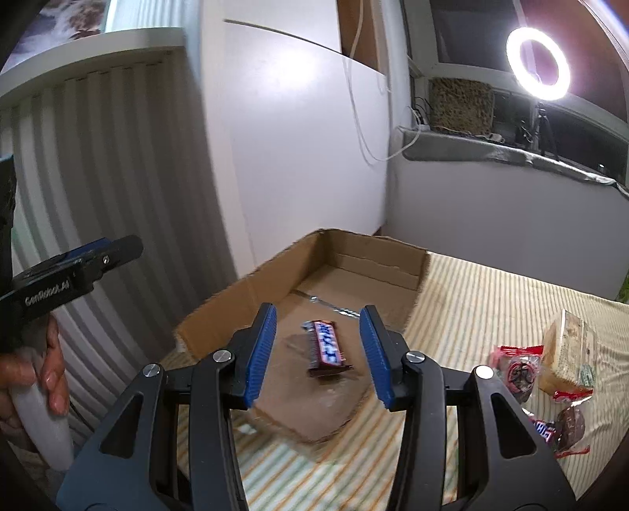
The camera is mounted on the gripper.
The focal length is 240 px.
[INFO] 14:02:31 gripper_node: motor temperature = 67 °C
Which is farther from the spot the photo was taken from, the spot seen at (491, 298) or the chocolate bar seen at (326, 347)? The spot seen at (491, 298), I'd say.
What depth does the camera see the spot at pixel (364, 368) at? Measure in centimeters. 20.9 centimeters or so.
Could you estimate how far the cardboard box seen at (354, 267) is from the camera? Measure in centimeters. 34.6 centimeters.
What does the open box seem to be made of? It seems to be made of brown cardboard.
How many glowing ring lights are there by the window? There is one glowing ring light.
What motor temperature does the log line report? 67 °C
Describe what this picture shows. A black gripper with blue-lined jaws reaches toward an open box holding a small wrapped snack, with more packaged snacks on a striped cloth to the right and a lit ring light by the window.
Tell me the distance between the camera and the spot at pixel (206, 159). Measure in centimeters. Close to 24.3 centimeters.
